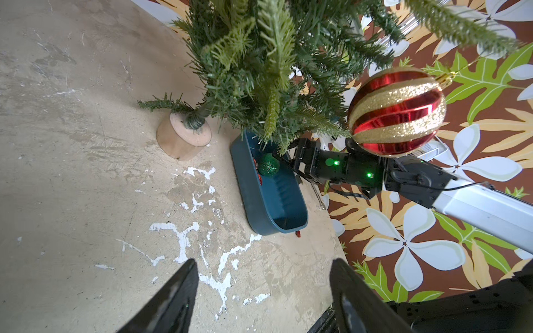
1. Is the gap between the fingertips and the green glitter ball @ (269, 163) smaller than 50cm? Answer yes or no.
yes
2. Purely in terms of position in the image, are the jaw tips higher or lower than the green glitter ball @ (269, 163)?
lower
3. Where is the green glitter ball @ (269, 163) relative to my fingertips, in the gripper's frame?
1.0cm to the right, 12.1cm down and 35.7cm forward
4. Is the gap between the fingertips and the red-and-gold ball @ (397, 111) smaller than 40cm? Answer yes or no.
yes
